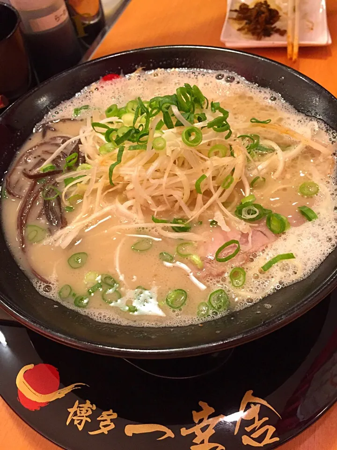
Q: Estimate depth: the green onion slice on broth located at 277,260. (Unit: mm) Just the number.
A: 339
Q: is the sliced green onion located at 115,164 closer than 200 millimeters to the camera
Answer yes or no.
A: no
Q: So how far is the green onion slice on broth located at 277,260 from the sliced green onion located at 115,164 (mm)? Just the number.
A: 112
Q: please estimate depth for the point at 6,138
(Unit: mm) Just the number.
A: 410
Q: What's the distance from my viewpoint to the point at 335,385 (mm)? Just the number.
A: 333
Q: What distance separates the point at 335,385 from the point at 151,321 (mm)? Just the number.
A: 109
